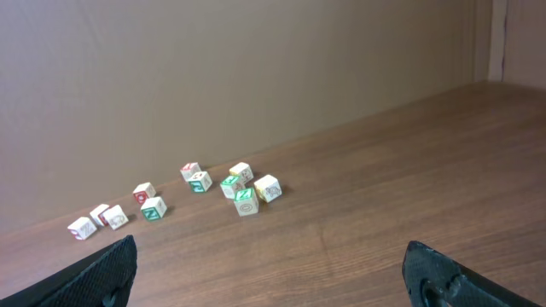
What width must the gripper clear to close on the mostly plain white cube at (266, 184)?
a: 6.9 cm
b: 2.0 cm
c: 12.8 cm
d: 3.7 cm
d
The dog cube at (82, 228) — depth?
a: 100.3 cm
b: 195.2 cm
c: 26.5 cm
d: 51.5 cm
d
